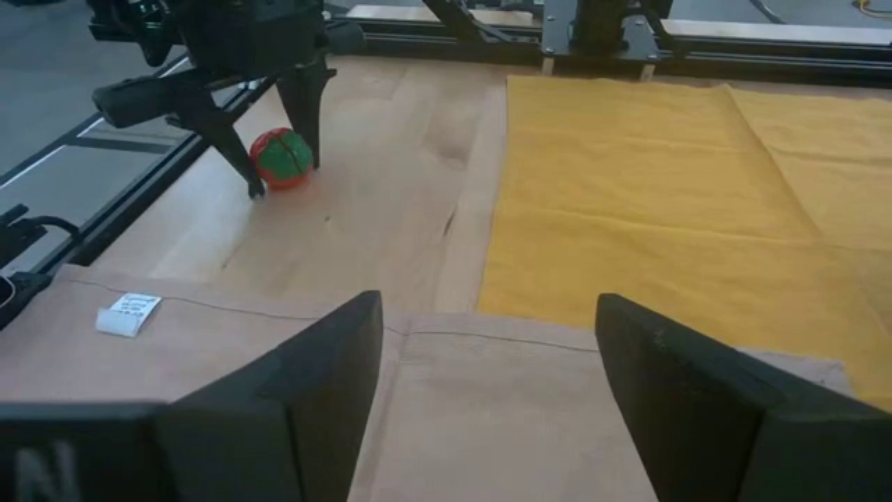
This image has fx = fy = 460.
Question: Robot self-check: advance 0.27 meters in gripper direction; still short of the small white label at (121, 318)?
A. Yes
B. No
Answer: B.

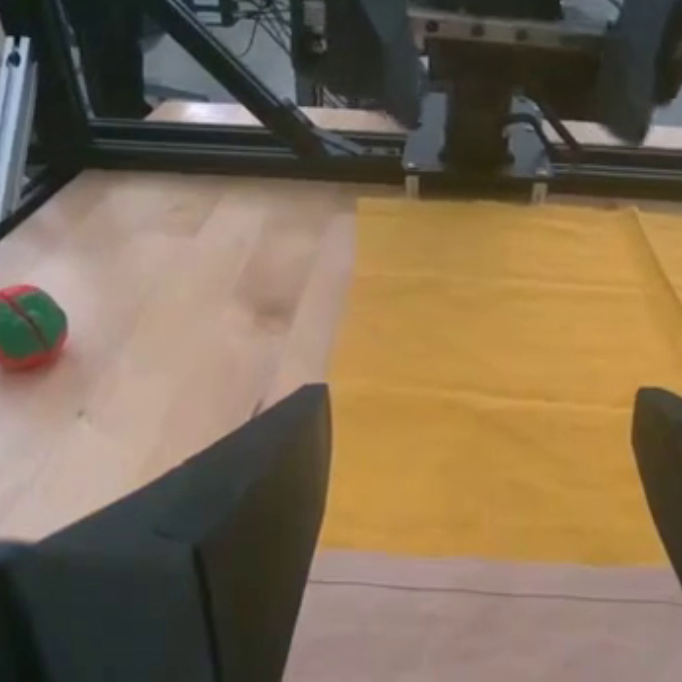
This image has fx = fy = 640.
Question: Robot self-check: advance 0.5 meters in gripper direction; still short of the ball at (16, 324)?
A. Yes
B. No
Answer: B.

